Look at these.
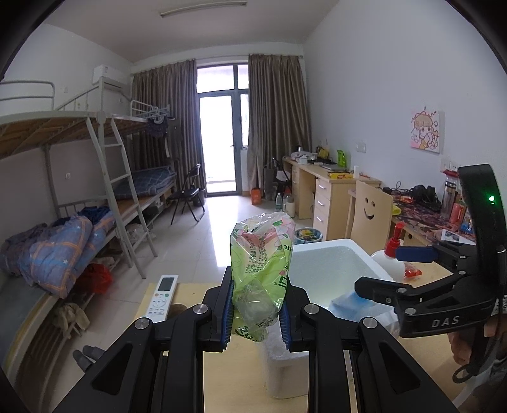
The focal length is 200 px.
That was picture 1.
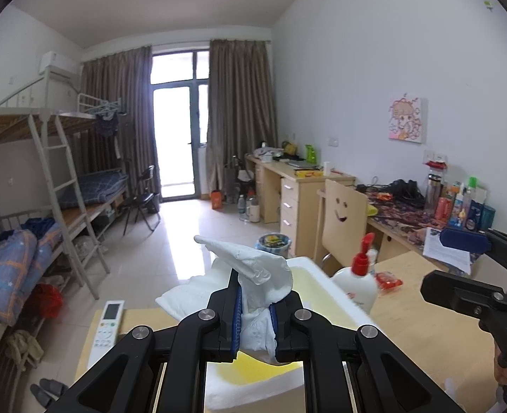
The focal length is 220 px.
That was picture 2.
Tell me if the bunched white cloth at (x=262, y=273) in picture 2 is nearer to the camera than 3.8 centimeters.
no
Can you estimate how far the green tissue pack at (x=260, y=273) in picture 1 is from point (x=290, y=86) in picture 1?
The real-world distance between point (x=290, y=86) in picture 1 and the green tissue pack at (x=260, y=273) in picture 1 is approximately 379 centimeters.
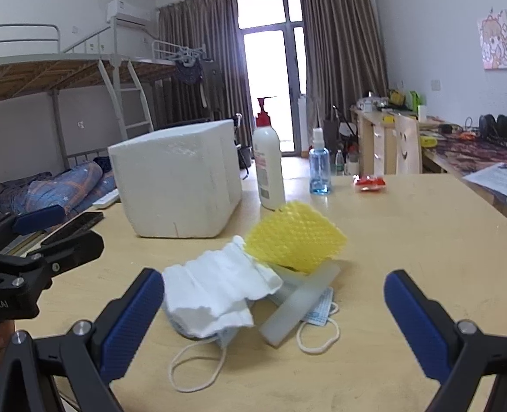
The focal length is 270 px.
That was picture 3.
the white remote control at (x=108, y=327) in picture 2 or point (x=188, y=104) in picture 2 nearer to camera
Between the white remote control at (x=108, y=327) in picture 2 and point (x=188, y=104) in picture 2, the lens is nearest to the white remote control at (x=108, y=327) in picture 2.
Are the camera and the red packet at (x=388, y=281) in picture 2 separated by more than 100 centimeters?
no
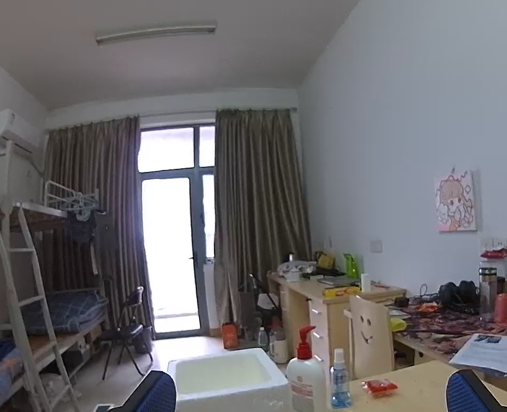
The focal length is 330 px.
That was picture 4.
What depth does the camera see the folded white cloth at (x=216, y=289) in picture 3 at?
The camera is separated from the folded white cloth at (x=216, y=289) in picture 3 by 21 centimeters.
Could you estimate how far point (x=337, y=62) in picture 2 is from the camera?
Point (x=337, y=62) in picture 2 is at a depth of 163 centimeters.
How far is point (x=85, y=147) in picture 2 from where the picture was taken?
Measured from the camera, point (x=85, y=147) in picture 2 is 275 centimeters away.
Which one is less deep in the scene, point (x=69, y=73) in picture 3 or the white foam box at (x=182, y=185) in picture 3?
Between point (x=69, y=73) in picture 3 and the white foam box at (x=182, y=185) in picture 3, the one more in the foreground is the white foam box at (x=182, y=185) in picture 3.
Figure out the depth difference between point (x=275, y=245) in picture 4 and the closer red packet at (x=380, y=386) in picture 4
Point (x=275, y=245) in picture 4 is more remote from the camera than the red packet at (x=380, y=386) in picture 4 by 330 centimeters.
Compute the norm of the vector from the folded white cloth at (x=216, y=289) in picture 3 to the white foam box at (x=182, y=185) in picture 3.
The direct distance between the folded white cloth at (x=216, y=289) in picture 3 and the white foam box at (x=182, y=185) in picture 3 works out to 20 centimeters.
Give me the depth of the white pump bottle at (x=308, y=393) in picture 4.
The camera is separated from the white pump bottle at (x=308, y=393) in picture 4 by 49 centimeters.
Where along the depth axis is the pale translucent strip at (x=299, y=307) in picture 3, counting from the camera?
The estimated depth of the pale translucent strip at (x=299, y=307) in picture 3 from the camera is 23 centimeters.
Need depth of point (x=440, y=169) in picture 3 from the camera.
As far as I can tell, point (x=440, y=169) in picture 3 is 76 centimeters from the camera.
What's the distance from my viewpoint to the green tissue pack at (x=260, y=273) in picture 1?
The z-distance from the camera to the green tissue pack at (x=260, y=273) in picture 1 is 9 centimeters.
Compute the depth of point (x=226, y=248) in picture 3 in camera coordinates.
The camera is separated from point (x=226, y=248) in picture 3 by 30 centimeters.
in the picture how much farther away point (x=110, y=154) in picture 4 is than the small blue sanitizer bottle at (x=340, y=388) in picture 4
Compared with the small blue sanitizer bottle at (x=340, y=388) in picture 4, point (x=110, y=154) in picture 4 is farther from the lens by 320 centimeters.
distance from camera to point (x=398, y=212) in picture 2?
Point (x=398, y=212) in picture 2 lies at roughly 89 centimeters from the camera.
